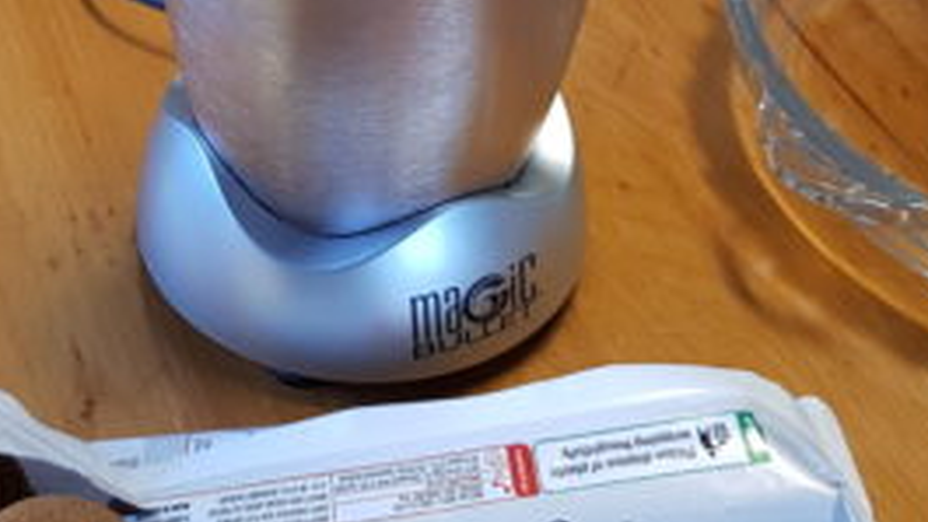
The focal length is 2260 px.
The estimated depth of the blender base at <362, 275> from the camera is 0.57 meters.
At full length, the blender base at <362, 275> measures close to 0.11 meters.
